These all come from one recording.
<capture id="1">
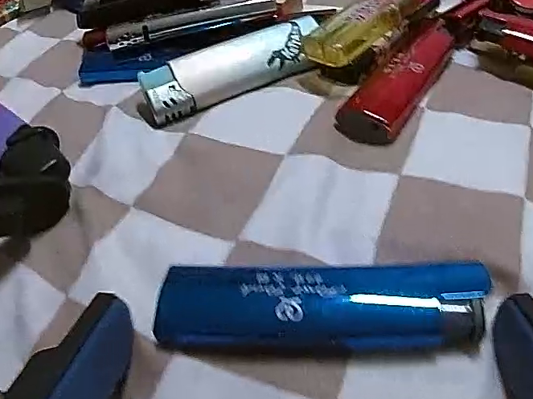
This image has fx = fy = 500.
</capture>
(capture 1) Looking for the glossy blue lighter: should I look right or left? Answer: right
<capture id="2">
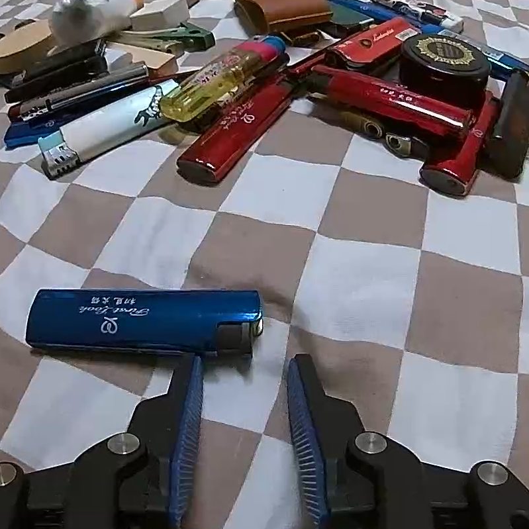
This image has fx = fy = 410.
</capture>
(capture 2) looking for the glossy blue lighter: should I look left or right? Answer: left
